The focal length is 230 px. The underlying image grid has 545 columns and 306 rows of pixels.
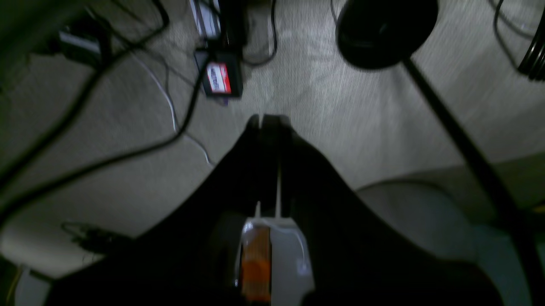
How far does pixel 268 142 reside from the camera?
0.096m
